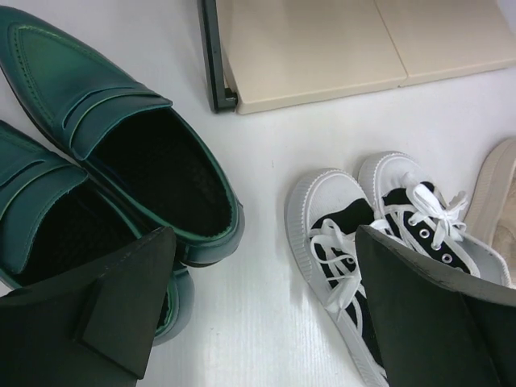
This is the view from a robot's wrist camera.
Looking down the gripper's axis, how far ahead of the tips is the beige sneaker seen at <489, 221> (inches)?
4.8
The black-and-white sneaker seen at <401, 193>: left or right of the hand?
right
Say whether the glossy green shoe seen at <60, 225> is less than 10 inches from the pincer tips. Return a boolean.
True
